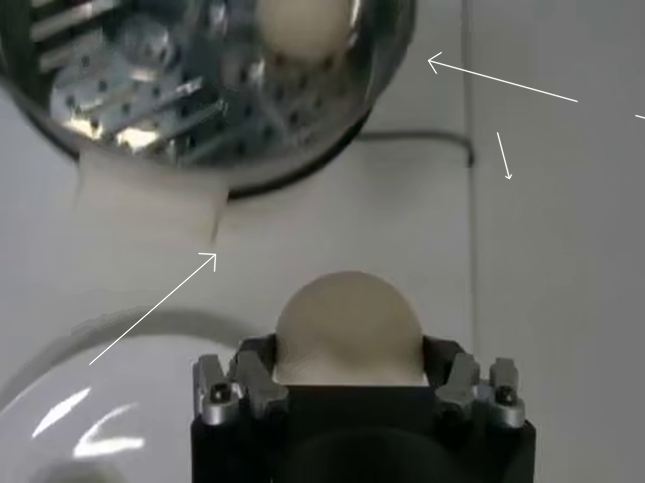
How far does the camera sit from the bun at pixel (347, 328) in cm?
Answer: 21.0 cm.
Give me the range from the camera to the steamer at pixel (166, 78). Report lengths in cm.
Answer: 32.5 cm.
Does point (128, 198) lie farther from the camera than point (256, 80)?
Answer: No.
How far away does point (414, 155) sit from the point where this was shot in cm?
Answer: 52.1 cm.
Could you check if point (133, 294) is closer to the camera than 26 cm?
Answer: No.
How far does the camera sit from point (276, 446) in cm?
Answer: 13.3 cm.
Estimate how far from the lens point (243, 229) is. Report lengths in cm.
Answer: 46.0 cm.
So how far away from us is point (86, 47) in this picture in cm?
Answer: 31.5 cm.
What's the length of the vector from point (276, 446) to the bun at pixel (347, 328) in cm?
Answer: 8.4 cm.
